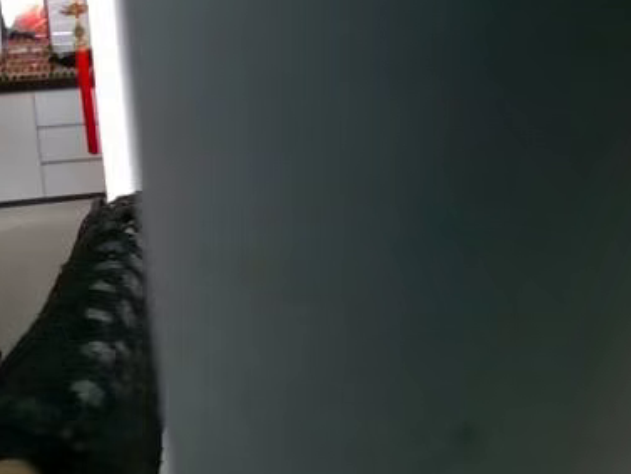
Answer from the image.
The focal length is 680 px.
From the camera, how far is the point at (626, 329) (centimeters)? A rough figure will do.
6 cm
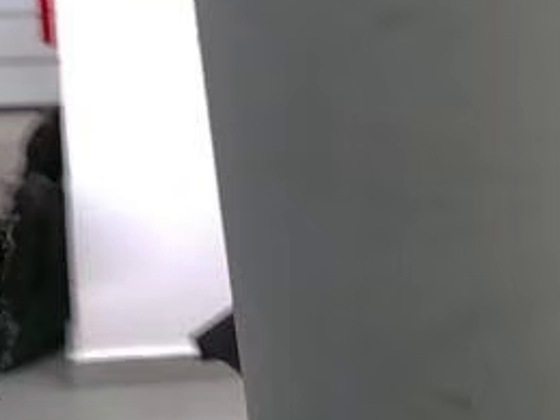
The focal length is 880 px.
From the camera, how far is the point at (448, 221) (centimeters)? A rough figure will do.
6 cm
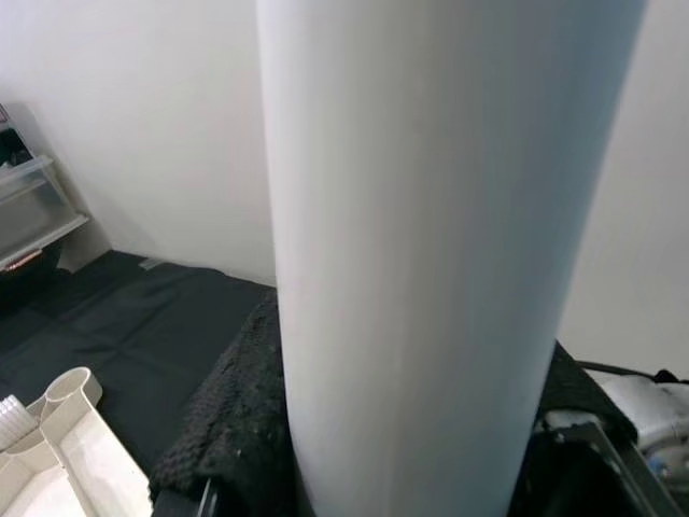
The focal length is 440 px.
From the camera, how far is the point at (352, 477) (centimeters)? A rough figure will do.
6 cm
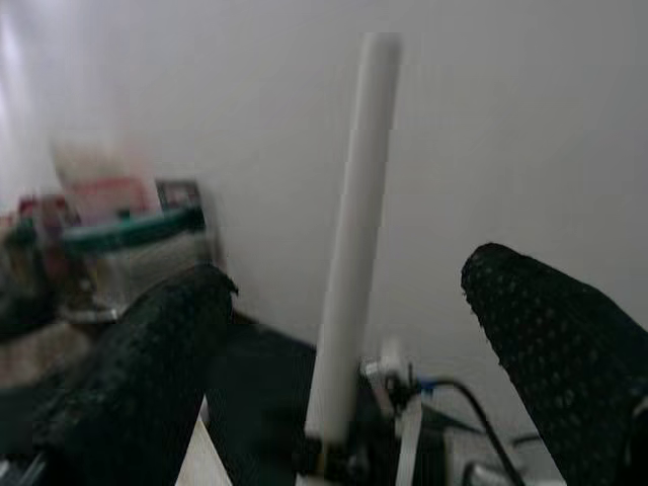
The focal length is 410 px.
From the camera, how far is the point at (212, 241) (centimeters)? A rough figure will do.
106 cm
